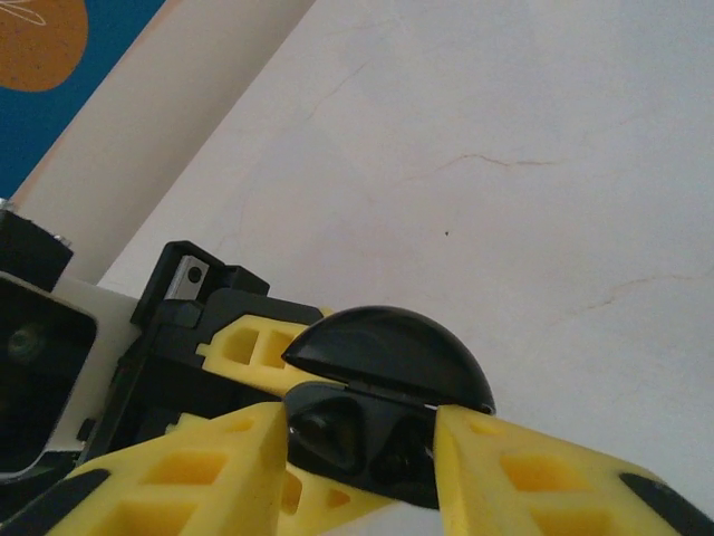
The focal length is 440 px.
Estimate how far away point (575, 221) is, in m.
0.274
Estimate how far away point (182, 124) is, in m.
0.659
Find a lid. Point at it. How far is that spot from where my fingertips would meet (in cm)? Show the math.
Where the fingertips would meet: pixel (361, 425), depth: about 9.4 cm
Lid: pixel (393, 348), depth: about 9.0 cm
Forward = object depth - fingertip depth = 9.0 - 9.4 = -0.4 cm
Right of the fingertips: about 0.7 cm
Down from the fingertips: about -1.7 cm
Straight-line distance = sqrt(forward^2 + right^2 + down^2) = sqrt((-0.4)^2 + 0.7^2 + (-1.7)^2) = 1.9 cm
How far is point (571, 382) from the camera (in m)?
0.235
